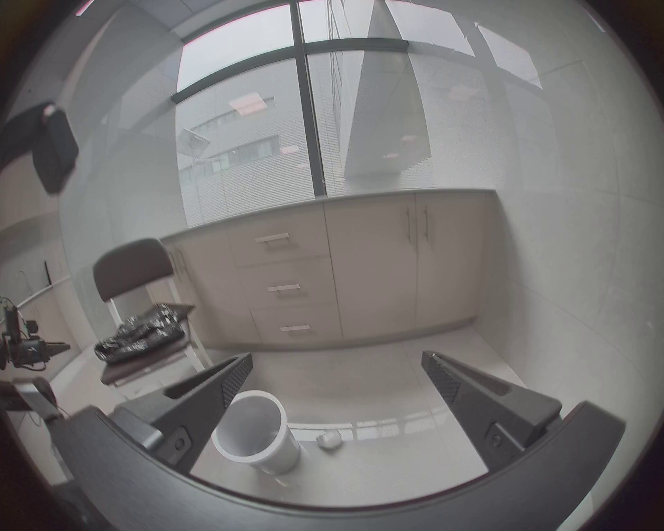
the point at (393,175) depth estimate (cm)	105.7
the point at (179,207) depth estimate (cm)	115.9
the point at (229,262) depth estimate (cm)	76.7
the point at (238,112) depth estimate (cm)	91.9
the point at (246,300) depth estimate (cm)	82.8
